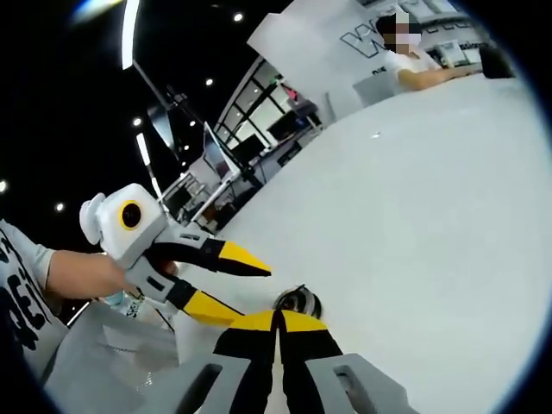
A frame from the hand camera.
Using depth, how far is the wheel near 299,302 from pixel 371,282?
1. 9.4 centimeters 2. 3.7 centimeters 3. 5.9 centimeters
3
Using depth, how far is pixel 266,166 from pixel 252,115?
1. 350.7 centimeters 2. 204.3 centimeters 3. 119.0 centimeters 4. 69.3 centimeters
2
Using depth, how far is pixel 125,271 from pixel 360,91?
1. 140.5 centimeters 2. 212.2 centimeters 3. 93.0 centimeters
1
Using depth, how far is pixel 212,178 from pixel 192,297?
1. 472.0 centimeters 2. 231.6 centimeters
1
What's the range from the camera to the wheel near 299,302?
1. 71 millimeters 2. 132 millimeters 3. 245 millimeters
2
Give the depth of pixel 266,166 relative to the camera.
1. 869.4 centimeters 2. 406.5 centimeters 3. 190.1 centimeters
3
